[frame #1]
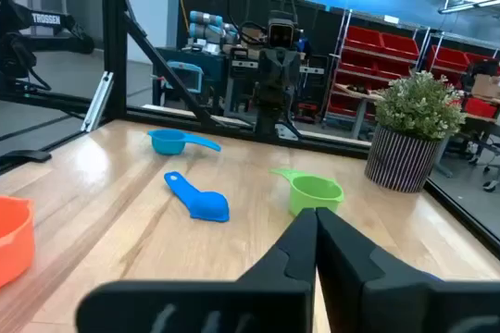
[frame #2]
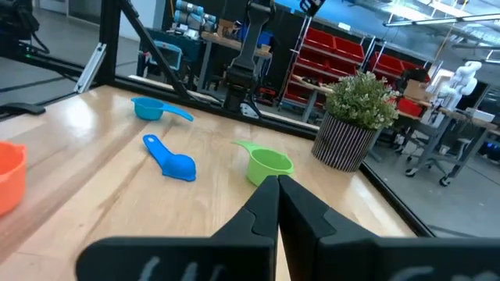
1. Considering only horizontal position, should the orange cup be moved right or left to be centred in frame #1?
right
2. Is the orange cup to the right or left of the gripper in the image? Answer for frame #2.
left
